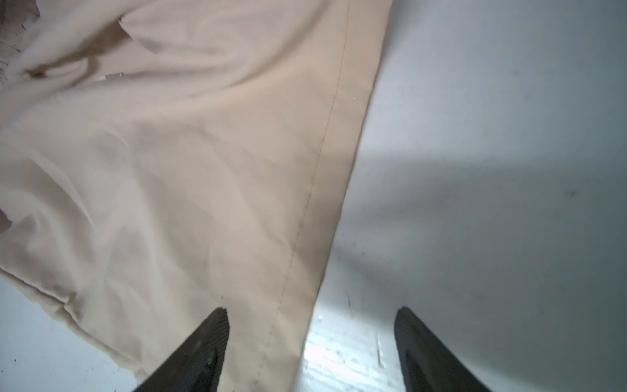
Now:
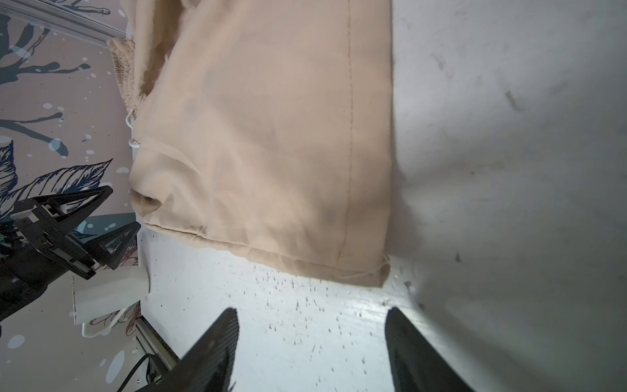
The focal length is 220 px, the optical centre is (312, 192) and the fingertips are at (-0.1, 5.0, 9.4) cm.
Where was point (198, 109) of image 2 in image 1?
[116, 160]
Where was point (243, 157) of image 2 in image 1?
[160, 267]
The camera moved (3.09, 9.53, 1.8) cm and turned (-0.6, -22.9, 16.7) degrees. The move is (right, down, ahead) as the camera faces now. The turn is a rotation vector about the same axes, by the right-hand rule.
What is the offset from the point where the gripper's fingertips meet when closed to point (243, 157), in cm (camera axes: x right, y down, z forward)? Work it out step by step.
In image 1: (160, 267)
Lens distortion: small
With the camera's turn undone = (160, 267) rotated by (0.6, 22.9, -16.7) degrees = (288, 277)
Shift in y = 277 - 157 = 120 px
Pixels from centre = 277 - 192 = 85 px
Depth = (focal length × move down - pixels from centre × move ahead) / shift = (220 × 9.53 - 85 × 1.8) / 120 = (2096.6 - 153) / 120 = 1943.6 / 120 = 16.2 cm
Right of the camera ≈ -5.1 cm
Down from the camera ≈ -2.4 cm
From the fingertips = (right, down, depth) - fingertips = (-5.1, -2.4, 16.2) - (-0.1, 5.0, 9.4) = (-5.0, -7.4, 6.8) cm
If I closed now, would that point be between the fingertips? no
